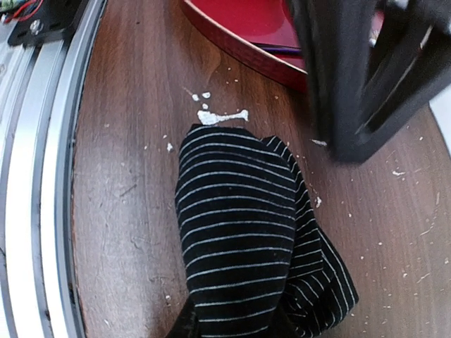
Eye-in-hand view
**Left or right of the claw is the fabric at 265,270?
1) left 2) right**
2

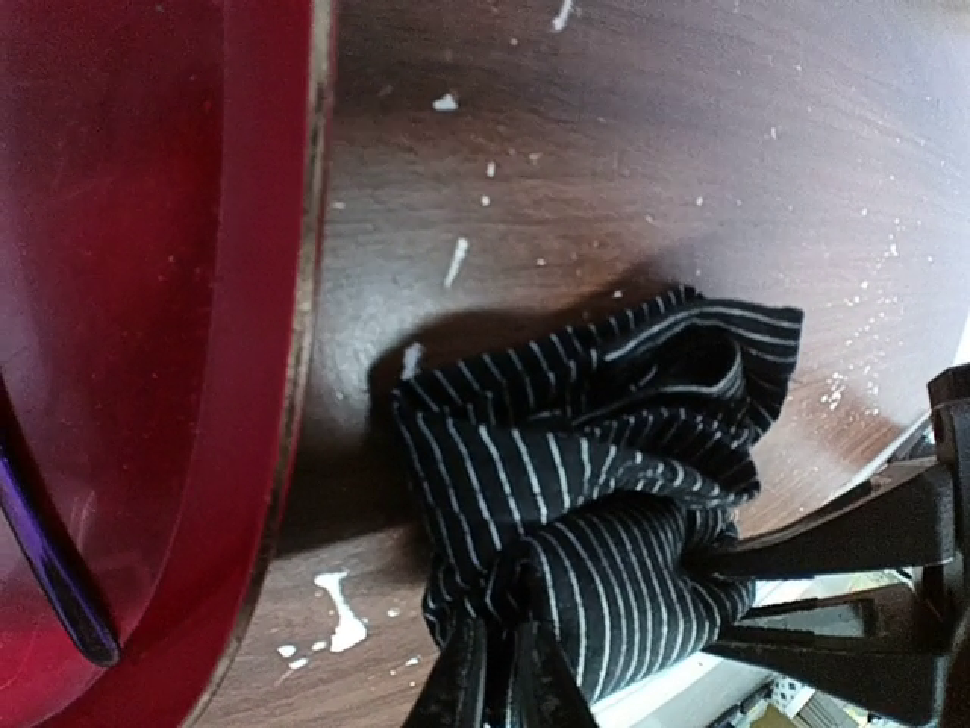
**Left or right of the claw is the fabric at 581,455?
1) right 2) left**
1

